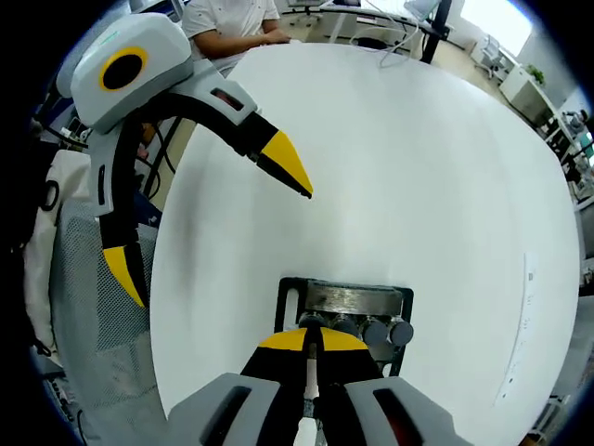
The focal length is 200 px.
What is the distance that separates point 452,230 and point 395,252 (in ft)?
0.288

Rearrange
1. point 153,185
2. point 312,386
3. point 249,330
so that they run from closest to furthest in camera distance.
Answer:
point 312,386, point 249,330, point 153,185

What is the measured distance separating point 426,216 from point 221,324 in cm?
26.6

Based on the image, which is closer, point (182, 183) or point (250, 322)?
point (250, 322)

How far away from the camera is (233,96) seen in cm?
10.1

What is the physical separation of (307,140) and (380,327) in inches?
8.66

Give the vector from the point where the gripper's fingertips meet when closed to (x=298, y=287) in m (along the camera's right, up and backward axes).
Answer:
(-0.012, 0.011, -0.063)

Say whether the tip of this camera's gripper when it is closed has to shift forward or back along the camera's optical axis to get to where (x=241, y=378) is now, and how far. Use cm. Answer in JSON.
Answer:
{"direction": "back", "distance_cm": 7.4}

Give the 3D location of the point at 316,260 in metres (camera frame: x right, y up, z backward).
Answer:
(0.009, -0.025, -0.198)

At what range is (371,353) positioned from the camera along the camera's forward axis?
0.442ft

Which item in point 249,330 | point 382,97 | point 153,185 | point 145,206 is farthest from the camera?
point 153,185

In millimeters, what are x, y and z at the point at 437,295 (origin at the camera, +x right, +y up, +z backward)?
(149, -68, -181)

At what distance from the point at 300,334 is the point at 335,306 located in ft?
0.188

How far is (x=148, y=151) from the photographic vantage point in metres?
1.031

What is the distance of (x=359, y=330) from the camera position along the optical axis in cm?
13.0

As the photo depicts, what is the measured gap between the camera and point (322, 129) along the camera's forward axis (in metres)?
0.232

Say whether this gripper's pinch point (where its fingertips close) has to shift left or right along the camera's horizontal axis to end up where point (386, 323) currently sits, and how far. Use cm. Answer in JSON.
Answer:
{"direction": "right", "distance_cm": 5.7}

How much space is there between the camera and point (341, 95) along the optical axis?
24.6cm

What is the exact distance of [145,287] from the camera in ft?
0.706

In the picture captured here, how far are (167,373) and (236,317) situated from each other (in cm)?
16.3

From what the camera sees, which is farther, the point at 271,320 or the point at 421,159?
the point at 421,159

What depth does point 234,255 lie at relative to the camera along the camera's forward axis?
20.4 cm

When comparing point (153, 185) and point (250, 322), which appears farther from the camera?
point (153, 185)

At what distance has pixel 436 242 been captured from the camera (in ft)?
0.634

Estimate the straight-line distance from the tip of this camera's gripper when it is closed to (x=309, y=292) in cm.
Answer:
3.0

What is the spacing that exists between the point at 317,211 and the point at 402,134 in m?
0.169

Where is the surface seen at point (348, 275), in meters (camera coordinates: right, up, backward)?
(0.042, -0.040, -0.193)
